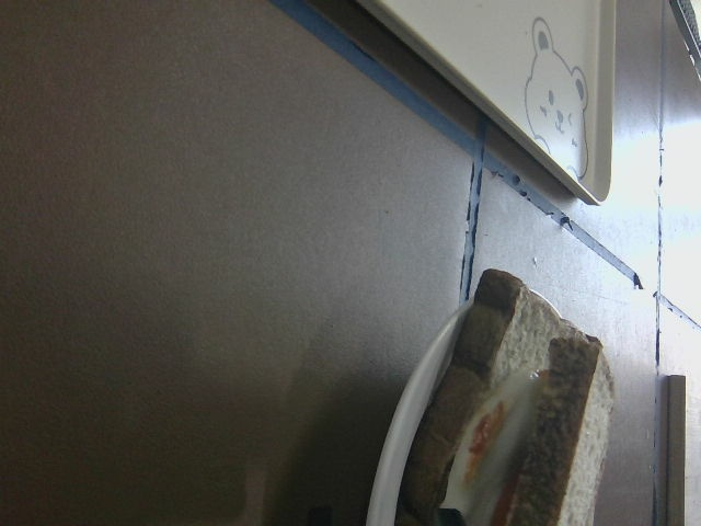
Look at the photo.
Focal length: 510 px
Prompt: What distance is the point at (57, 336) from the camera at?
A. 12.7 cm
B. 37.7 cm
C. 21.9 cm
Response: A. 12.7 cm

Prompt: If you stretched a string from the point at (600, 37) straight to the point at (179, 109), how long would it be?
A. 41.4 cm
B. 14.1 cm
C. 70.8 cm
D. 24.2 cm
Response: A. 41.4 cm

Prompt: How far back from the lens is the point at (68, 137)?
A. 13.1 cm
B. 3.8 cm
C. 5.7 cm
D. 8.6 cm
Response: A. 13.1 cm

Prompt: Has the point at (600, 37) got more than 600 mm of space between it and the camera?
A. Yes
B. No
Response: B. No

